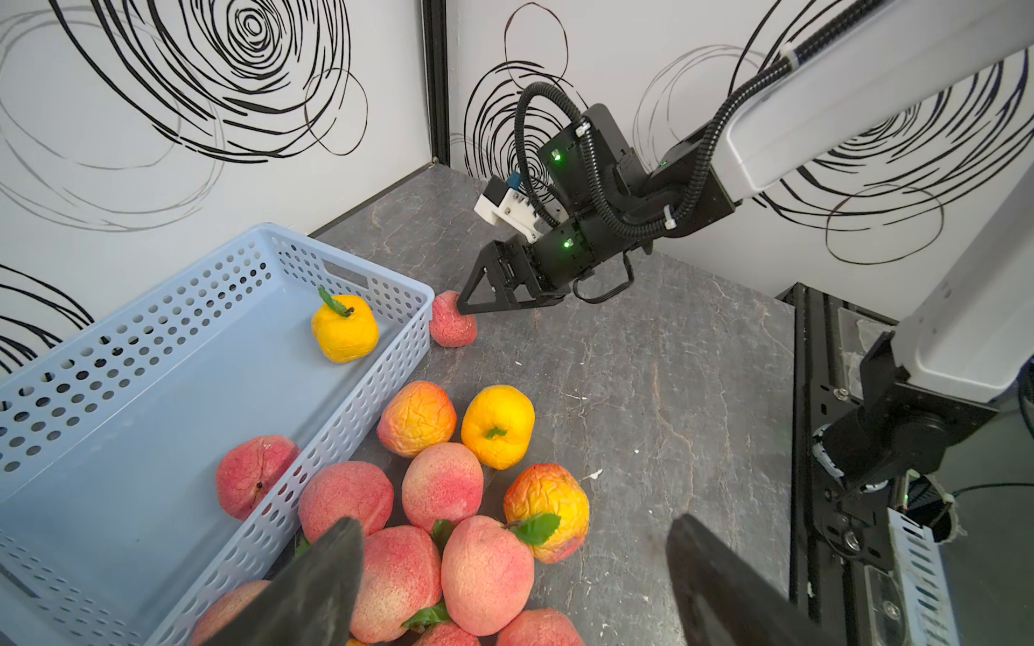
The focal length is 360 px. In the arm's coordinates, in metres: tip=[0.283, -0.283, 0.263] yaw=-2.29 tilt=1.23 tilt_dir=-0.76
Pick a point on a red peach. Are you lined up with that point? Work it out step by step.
Red peach: pixel (256, 463)
Spot straight below the gripper: (485, 629)
Offset right in the image ≈ -0.192 m
Offset up in the image ≈ 0.099 m
Image right, in the arm's axes = (cos(yaw), sin(yaw)) = (cos(-2.29), sin(-2.29)) = (-0.659, -0.752)
Image up, in the arm's axes = (-sin(yaw), cos(yaw)) = (0.752, -0.659)
Move = offset right × image right + offset up × image up = -0.192 × (-0.659, -0.752) + 0.099 × (0.752, -0.659) = (0.201, 0.079) m
Goal = tip + move = (0.283, -0.283) + (0.201, 0.079) = (0.484, -0.204) m
Length of the move = √(0.201² + 0.079²) = 0.216 m
Lined up (within 0.02 m)? 0.216 ≥ 0.02, so no
